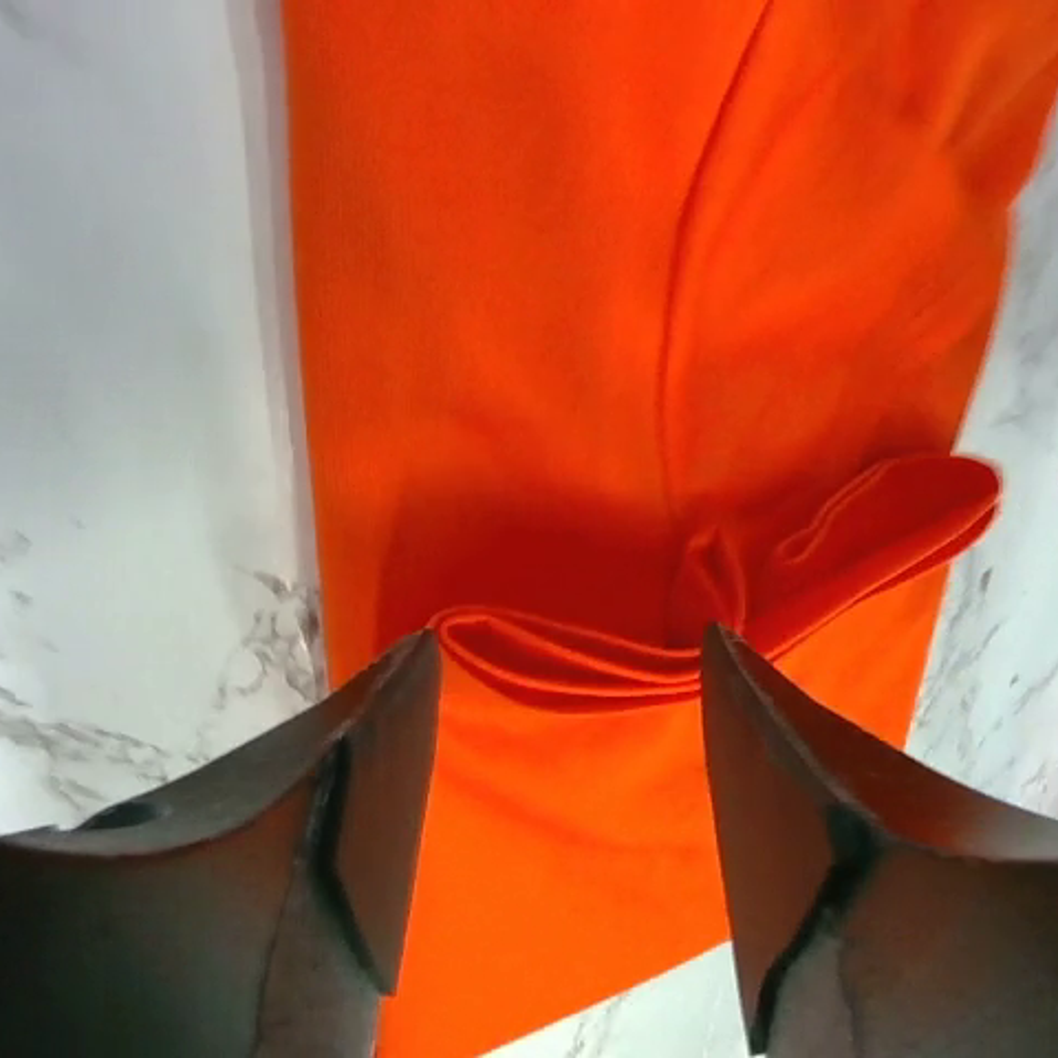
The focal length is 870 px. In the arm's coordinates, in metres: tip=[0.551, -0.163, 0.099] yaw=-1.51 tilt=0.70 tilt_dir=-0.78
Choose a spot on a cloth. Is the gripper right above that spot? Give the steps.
Cloth: at (653, 265)
Where the gripper would land: (413, 511)
Offset right in the image ≈ 0.068 m
Offset up in the image ≈ 0.050 m
Image right, in the arm's axes = (cos(yaw), sin(yaw)) = (cos(-1.51), sin(-1.51)) = (0.061, -0.998)
Image up, in the arm's axes = (-sin(yaw), cos(yaw)) = (0.998, 0.061)
Move = offset right × image right + offset up × image up = 0.068 × (0.061, -0.998) + 0.050 × (0.998, 0.061) = (0.054, -0.065) m
Goal = tip + move = (0.551, -0.163) + (0.054, -0.065) = (0.605, -0.228) m
Length of the move = √(0.054² + (-0.065)²) = 0.085 m
Lined up (within 0.02 m)? 0.085 ≥ 0.02, so no
